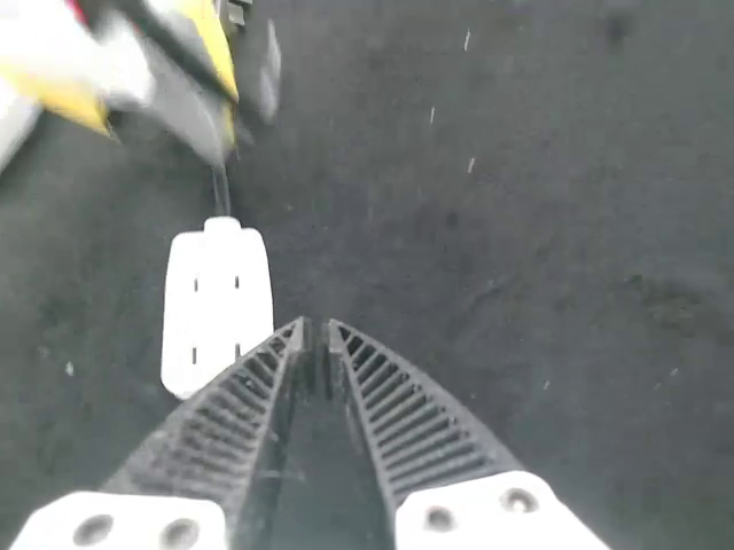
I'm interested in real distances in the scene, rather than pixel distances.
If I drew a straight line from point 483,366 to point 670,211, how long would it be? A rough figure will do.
My estimate is 9 centimeters.
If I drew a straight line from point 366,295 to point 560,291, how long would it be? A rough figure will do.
My estimate is 7 centimeters.
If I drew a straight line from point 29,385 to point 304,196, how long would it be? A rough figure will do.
My estimate is 10 centimeters.
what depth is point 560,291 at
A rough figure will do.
It's 18 centimeters away.
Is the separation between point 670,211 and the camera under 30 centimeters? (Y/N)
Y
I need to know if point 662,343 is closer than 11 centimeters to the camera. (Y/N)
N
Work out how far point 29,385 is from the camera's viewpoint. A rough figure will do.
Point 29,385 sits about 16 centimeters away.
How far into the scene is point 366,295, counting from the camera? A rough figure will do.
Roughly 17 centimeters from the viewpoint.
